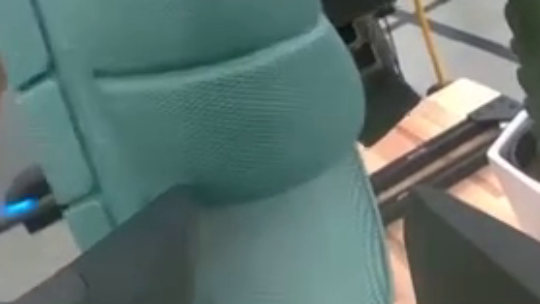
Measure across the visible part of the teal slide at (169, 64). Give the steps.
Real size ≈ 6.4 cm
Endpoints: (20, 115), (321, 13)
Size in pixels = sqrt((321 - 20)^2 + (115 - 13)^2) = 318 px
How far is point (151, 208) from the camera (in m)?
0.093
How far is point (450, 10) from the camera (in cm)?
309.9
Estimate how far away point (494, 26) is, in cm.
279.9
